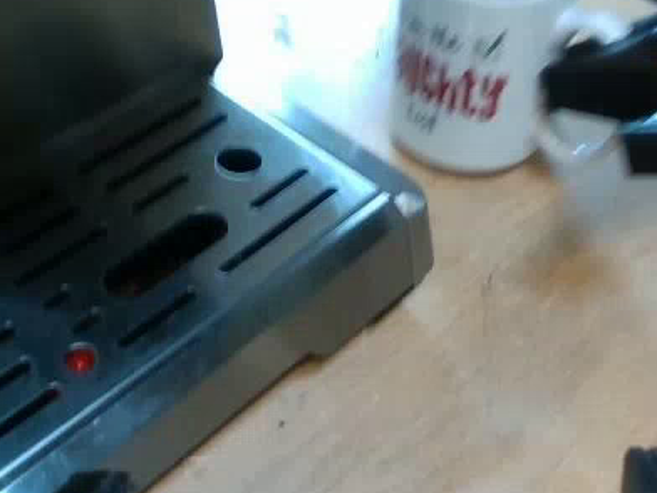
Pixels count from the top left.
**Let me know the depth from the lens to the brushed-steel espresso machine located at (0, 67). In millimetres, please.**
I'd say 375 millimetres.

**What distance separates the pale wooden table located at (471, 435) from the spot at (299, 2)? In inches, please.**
Approximately 12.0 inches.

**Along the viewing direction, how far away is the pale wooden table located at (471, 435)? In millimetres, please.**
The depth is 403 millimetres.

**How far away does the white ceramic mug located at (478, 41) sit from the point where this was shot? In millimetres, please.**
455 millimetres, roughly.

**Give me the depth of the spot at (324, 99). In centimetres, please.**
About 54.3 centimetres from the camera.

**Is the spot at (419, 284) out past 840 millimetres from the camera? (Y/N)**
N

